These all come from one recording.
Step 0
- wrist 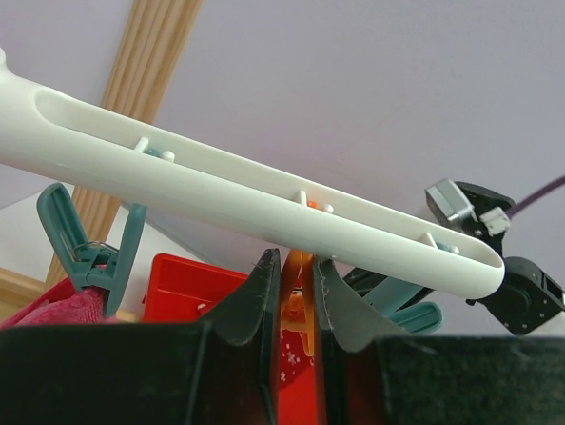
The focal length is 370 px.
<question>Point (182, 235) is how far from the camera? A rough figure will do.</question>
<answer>80 cm</answer>
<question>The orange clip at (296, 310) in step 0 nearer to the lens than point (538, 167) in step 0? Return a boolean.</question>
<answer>true</answer>
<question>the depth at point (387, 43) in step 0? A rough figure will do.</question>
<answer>57 cm</answer>
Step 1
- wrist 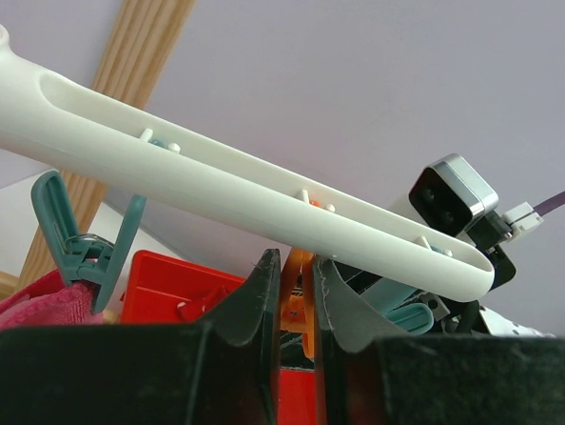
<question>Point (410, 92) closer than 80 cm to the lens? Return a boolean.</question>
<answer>true</answer>
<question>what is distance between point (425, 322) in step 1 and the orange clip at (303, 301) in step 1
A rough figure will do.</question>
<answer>8 cm</answer>
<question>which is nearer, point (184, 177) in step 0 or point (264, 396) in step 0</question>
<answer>point (264, 396) in step 0</answer>
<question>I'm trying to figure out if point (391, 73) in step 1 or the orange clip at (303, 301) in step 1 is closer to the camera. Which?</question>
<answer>the orange clip at (303, 301) in step 1</answer>
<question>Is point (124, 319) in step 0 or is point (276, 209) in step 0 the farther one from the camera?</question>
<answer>point (124, 319) in step 0</answer>
